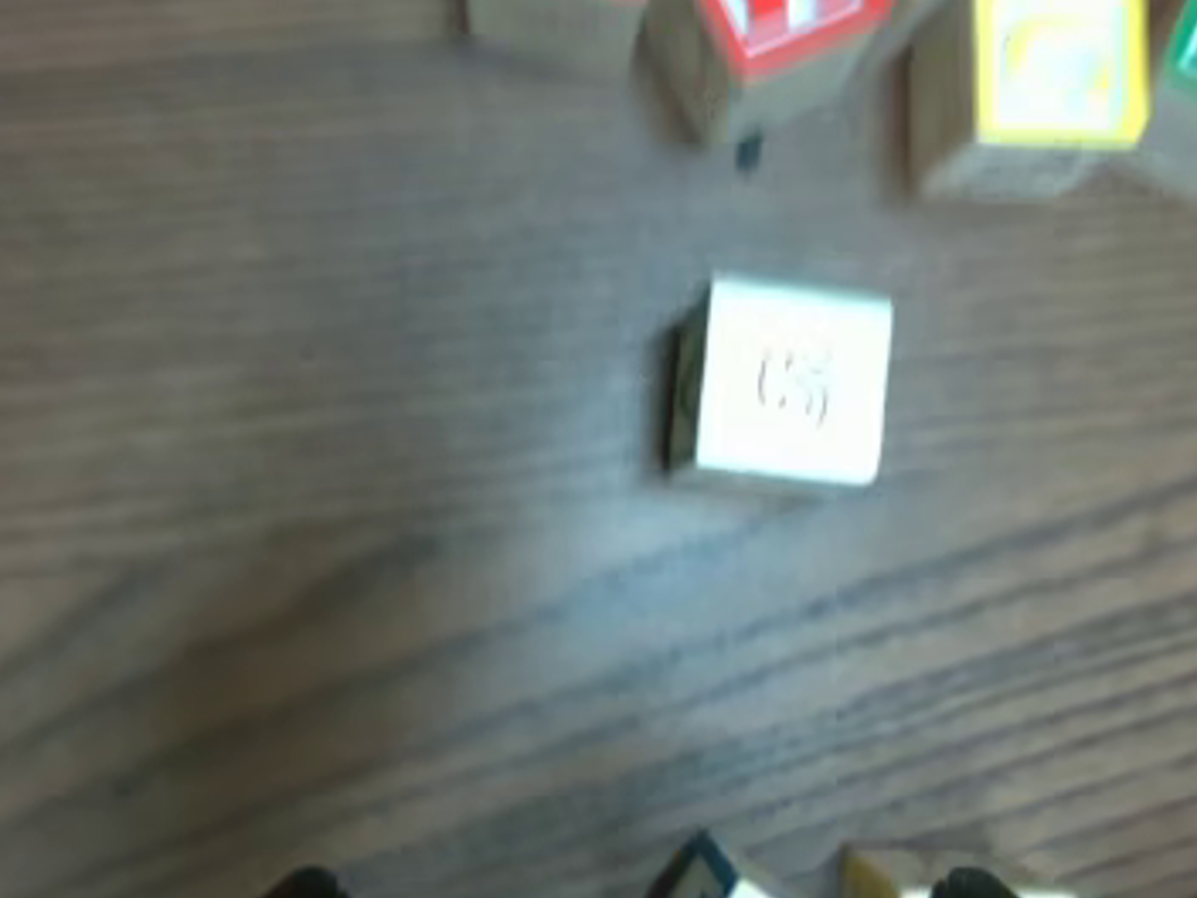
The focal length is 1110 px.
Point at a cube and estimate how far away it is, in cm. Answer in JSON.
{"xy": [780, 372], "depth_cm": 17.8}
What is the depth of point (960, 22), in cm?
18.9
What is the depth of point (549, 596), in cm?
20.4
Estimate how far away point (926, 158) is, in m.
0.204
